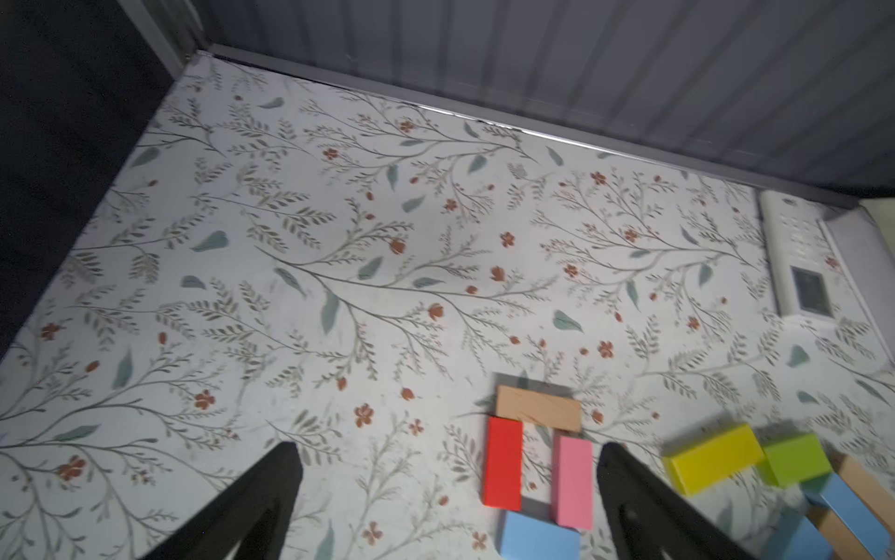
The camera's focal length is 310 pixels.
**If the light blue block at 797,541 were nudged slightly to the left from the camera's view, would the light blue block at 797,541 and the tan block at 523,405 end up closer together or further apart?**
closer together

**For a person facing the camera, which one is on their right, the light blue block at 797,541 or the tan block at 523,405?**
the tan block

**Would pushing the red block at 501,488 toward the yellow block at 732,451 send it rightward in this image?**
yes

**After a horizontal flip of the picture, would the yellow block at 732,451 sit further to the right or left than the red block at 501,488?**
left

